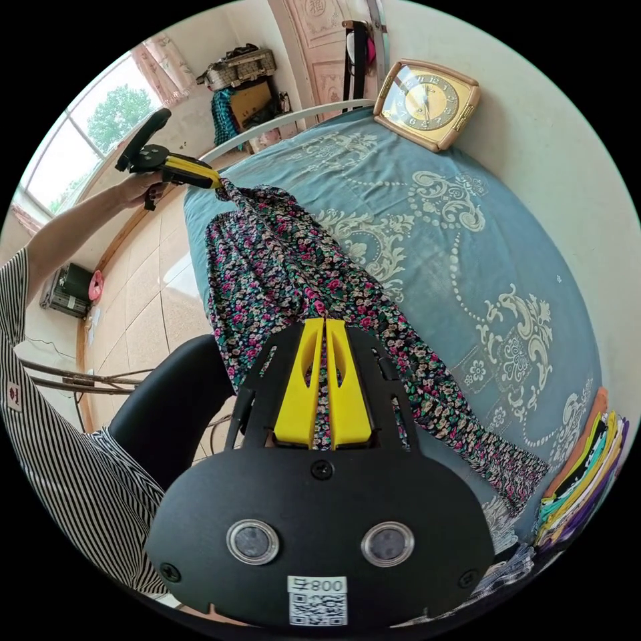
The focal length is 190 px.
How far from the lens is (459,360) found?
0.351 m

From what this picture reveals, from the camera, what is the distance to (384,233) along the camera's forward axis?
450 millimetres

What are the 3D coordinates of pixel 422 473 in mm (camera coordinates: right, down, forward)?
(31, 45, 42)

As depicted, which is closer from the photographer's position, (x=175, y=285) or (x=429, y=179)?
(x=429, y=179)

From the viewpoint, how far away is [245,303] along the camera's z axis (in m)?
0.431

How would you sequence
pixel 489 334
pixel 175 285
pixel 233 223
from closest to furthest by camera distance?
pixel 489 334 < pixel 233 223 < pixel 175 285

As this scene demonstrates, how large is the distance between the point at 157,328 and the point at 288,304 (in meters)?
1.807

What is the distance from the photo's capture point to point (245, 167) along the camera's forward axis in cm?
61.3

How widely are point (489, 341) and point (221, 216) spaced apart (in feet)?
2.763

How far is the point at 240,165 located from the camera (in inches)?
24.57

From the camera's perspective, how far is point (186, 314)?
53.66 inches

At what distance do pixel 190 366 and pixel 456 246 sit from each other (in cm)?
74.9

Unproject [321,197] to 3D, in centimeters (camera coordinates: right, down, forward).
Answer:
(-0.2, -40.3, 50.8)

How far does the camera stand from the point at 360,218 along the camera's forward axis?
46.9 centimetres

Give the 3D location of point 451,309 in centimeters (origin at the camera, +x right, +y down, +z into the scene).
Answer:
(30.4, -4.1, 37.9)

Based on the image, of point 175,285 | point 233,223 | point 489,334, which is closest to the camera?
point 489,334

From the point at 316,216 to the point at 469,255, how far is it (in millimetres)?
445

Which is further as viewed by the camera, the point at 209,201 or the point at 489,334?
the point at 209,201

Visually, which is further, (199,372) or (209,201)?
(209,201)

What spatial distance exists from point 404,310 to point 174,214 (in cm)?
295.0

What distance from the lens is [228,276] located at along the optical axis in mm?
451

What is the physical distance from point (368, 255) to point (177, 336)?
65.13 inches

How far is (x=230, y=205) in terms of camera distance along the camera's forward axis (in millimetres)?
546
